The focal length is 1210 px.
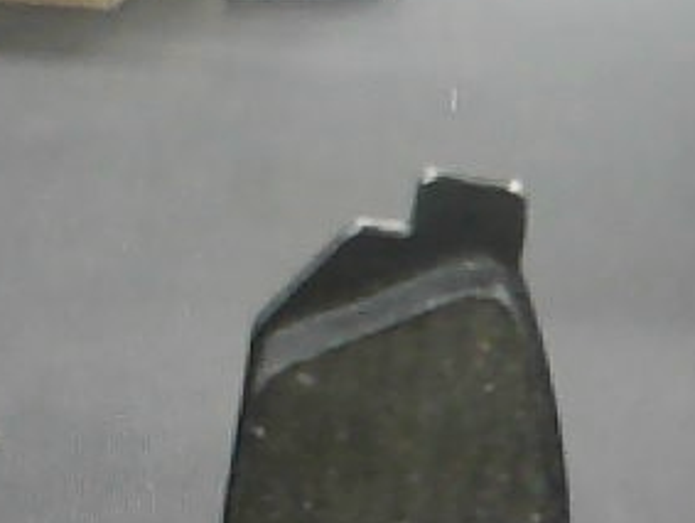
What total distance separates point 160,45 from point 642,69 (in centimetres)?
35.9

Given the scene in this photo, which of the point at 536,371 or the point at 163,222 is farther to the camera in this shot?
the point at 163,222

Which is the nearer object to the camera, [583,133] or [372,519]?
[372,519]

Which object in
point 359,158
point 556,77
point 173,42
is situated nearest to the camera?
point 359,158

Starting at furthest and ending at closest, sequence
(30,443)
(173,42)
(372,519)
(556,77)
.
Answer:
(173,42)
(556,77)
(30,443)
(372,519)

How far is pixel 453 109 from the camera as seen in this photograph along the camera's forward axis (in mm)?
827

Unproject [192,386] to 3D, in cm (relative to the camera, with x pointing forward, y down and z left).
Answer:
(56.6, 5.9, 7.2)

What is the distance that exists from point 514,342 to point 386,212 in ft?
1.930

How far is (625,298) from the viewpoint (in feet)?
2.034

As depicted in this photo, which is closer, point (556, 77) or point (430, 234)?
point (430, 234)

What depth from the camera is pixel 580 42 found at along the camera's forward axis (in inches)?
36.44

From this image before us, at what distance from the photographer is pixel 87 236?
690 millimetres

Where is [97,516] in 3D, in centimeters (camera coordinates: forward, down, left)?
(49.2, 10.4, 10.1)

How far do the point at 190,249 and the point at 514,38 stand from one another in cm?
37.3

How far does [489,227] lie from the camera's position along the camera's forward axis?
121 mm

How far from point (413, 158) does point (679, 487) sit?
325 millimetres

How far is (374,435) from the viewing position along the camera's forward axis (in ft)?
0.378

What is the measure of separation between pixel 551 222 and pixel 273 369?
587 millimetres

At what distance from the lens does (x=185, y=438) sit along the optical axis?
1.748 feet

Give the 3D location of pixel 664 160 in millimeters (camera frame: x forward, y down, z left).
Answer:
(751, -62, -196)

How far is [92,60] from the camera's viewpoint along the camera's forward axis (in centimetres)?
91.4

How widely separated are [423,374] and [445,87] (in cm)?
75.8

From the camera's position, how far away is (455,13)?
0.984 metres
